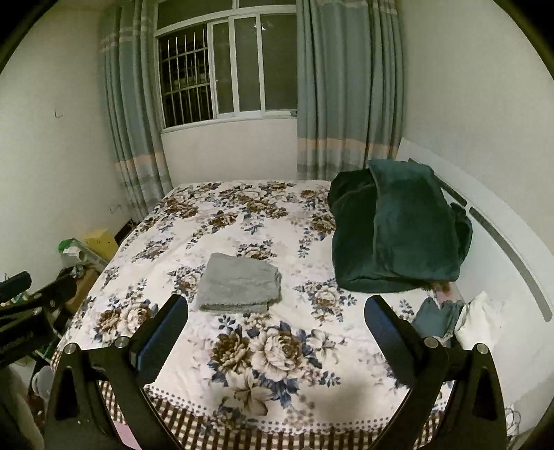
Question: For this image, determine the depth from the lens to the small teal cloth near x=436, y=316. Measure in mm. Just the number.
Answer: 583

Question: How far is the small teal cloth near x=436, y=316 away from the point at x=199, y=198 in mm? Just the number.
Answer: 1582

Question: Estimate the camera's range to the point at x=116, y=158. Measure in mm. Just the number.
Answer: 1604

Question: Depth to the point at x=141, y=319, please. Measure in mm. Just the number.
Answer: 665

